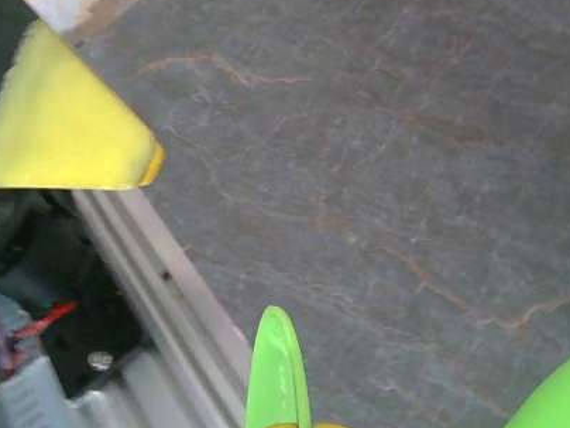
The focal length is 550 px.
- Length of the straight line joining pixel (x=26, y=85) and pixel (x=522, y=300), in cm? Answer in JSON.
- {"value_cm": 27.6}
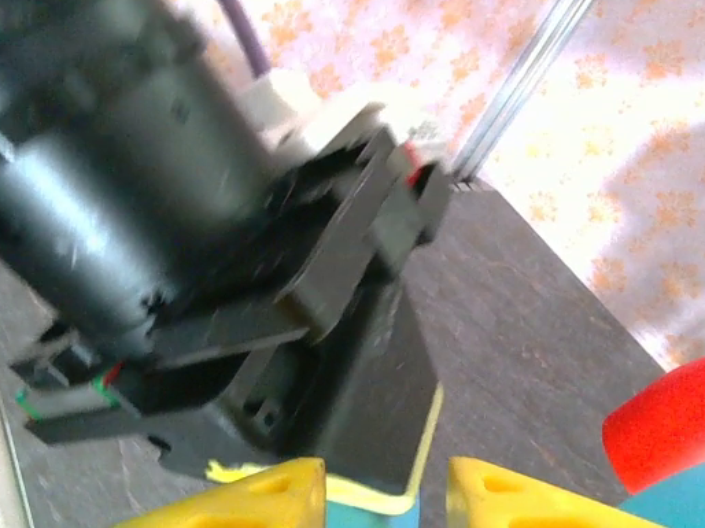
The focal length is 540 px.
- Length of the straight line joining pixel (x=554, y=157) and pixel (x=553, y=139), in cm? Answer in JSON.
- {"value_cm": 2.6}
